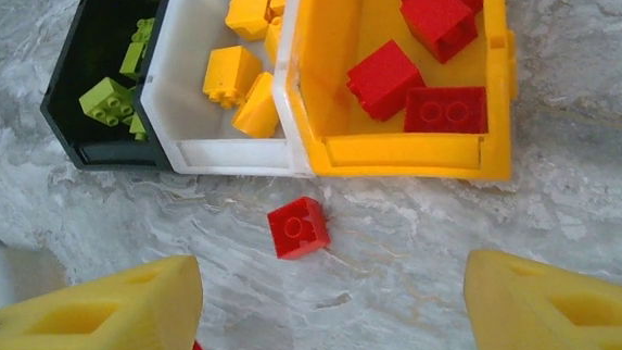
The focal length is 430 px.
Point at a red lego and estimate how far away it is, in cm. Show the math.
Location: (381, 79)
Edges: (359, 101), (411, 63)
Size in the image = √((411 - 359)² + (101 - 63)²) = 64 px
Physical size ≈ 4.2 cm
Depth = focal length · physical size / size in the image = 430 · 4.2 / 64 = 28.2 cm
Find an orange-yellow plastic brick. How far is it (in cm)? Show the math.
Location: (233, 69)
Edges: (213, 100), (243, 48)
Size in the image = √((243 - 213)² + (100 - 48)²) = 60 px
Physical size ≈ 4.8 cm
Depth = focal length · physical size / size in the image = 430 · 4.8 / 60 = 34.4 cm
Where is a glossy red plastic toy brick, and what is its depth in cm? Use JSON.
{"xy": [439, 19], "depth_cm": 27.5}
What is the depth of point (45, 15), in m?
0.575
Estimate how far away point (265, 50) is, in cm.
37.2
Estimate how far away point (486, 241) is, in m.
0.247
